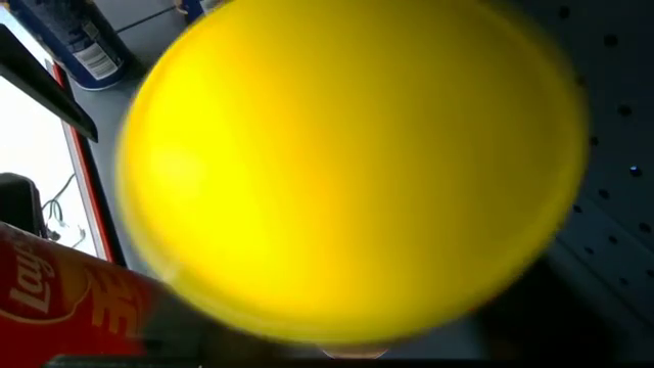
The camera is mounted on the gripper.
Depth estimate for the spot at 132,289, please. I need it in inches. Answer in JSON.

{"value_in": 5.4}

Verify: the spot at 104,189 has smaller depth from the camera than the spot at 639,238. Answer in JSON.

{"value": false}

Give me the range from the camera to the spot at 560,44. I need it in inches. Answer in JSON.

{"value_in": 7.1}

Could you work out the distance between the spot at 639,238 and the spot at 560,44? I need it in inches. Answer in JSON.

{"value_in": 4.8}

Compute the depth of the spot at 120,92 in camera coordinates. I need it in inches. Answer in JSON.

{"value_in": 14.1}

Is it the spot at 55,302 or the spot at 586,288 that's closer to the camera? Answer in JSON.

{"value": "spot at 55,302"}

